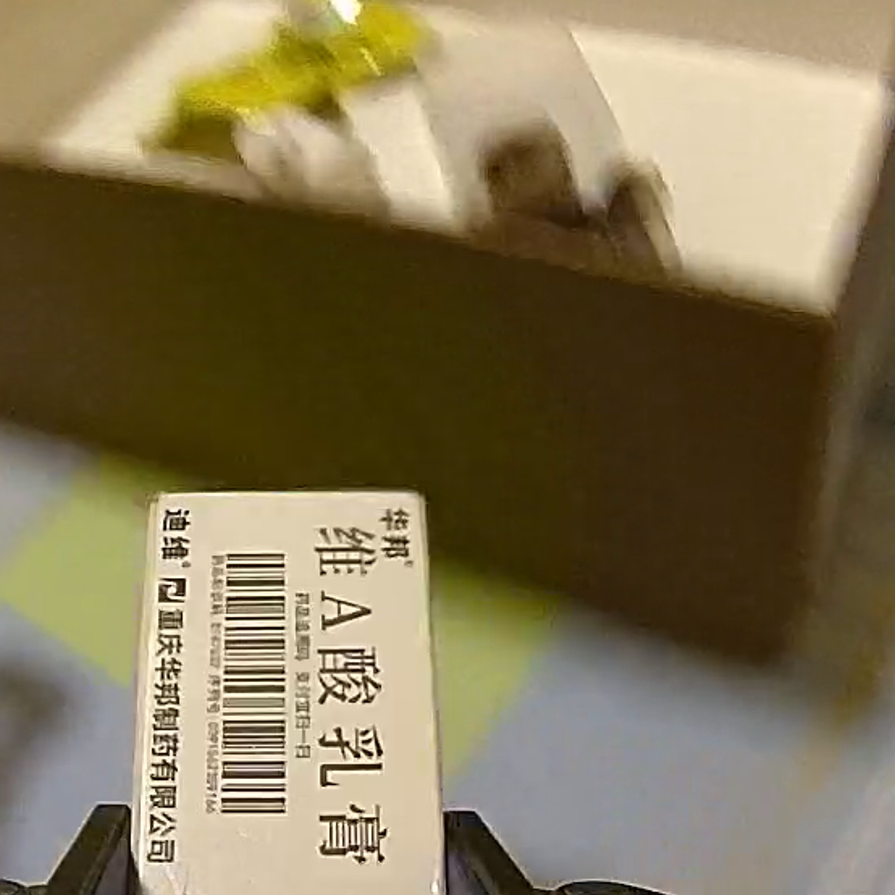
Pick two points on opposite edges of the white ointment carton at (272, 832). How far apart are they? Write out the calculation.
Physical span ≈ 3.4 cm
Edge pixels: (133, 840), (441, 824)
Apparent span = sqrt((441 - 133)^2 + (840 - 824)^2) = 308 px
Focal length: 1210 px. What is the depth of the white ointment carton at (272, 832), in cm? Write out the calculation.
Depth = focal length * physical span / apparent span = 1210 * 3.4 / 308 = 13.4 cm
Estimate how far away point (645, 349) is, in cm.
20.5
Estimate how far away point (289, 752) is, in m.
0.134
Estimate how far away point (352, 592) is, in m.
0.145
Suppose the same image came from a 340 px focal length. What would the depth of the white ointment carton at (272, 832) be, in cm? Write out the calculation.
Depth = focal length * physical span / apparent span = 340 * 3.4 / 308 = 3.8 cm
